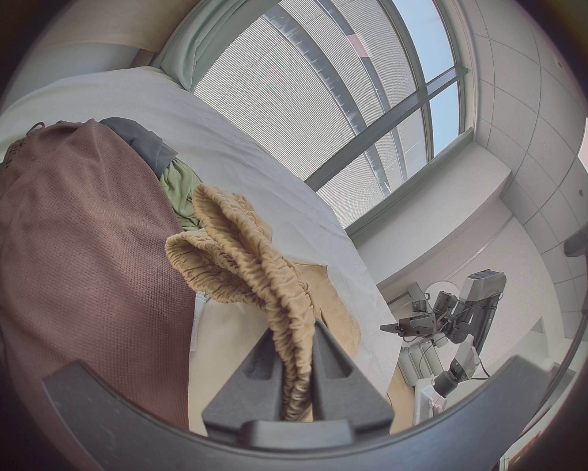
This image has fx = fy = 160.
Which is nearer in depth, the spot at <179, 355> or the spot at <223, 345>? The spot at <179, 355>.
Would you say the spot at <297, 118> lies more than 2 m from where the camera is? No.
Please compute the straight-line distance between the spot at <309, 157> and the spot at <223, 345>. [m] 1.552 m.
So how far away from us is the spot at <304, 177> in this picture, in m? 1.577 m.
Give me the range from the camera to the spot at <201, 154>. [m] 0.348 m.
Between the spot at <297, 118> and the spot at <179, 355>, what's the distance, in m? 1.427 m.
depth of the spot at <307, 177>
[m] 1.590 m.
